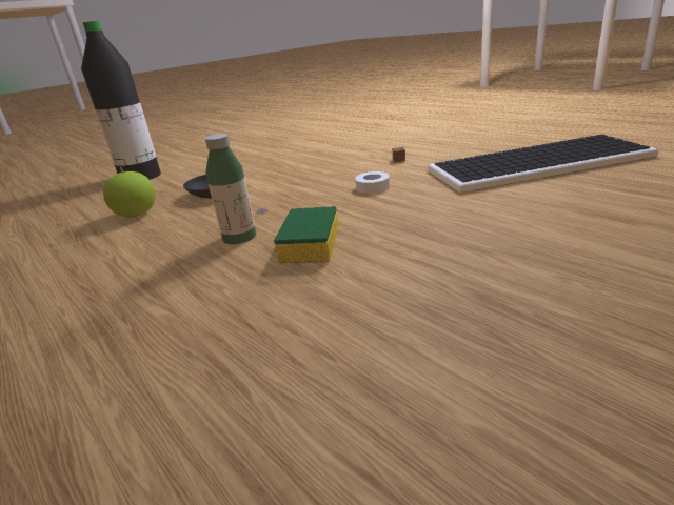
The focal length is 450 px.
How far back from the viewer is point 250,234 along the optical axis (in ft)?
2.071

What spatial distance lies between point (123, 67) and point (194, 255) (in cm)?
51.2

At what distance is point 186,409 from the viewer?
1.173 ft

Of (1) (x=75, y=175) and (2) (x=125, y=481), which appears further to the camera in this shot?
(1) (x=75, y=175)

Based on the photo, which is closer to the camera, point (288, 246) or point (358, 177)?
point (288, 246)

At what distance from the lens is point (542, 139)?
92.3cm

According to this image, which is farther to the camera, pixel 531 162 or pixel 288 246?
pixel 531 162

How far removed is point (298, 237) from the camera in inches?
21.52

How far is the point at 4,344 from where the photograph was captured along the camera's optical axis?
1.535 feet

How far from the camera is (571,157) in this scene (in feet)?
2.469

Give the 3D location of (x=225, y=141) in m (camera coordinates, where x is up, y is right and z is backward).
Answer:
(0.144, -0.144, -0.578)

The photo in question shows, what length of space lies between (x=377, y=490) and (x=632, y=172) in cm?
67.6

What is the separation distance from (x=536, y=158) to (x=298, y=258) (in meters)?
0.475

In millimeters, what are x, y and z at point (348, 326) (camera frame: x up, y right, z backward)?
(-72, 11, -431)

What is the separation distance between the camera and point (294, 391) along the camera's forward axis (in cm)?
36.2

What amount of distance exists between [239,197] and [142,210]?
0.250m

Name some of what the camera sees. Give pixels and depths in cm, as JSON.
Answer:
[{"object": "sponge", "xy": [306, 235], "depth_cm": 54.9}, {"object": "keyboard", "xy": [538, 162], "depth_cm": 74.5}, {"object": "bottle", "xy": [229, 192], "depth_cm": 59.3}]

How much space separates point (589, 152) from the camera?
2.518ft
